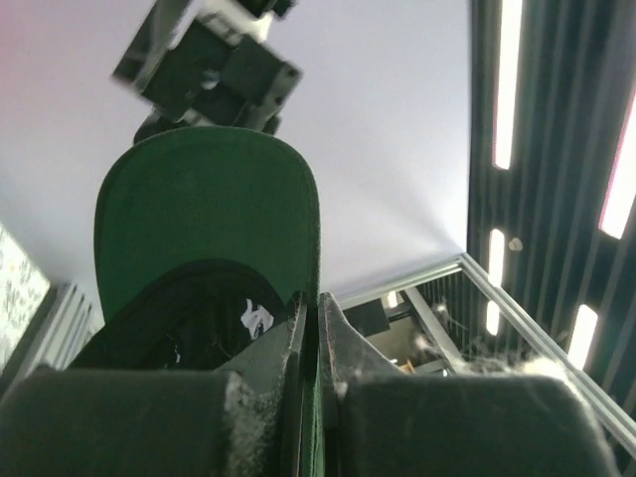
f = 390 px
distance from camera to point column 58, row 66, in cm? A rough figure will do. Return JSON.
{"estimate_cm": 63}
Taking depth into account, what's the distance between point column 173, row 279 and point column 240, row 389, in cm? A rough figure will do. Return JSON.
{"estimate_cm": 15}
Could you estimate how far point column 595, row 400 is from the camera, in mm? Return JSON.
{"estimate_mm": 741}
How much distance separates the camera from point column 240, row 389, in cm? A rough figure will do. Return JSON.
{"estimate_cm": 4}
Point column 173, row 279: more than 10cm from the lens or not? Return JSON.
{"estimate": true}
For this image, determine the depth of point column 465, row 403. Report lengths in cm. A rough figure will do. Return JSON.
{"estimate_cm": 3}
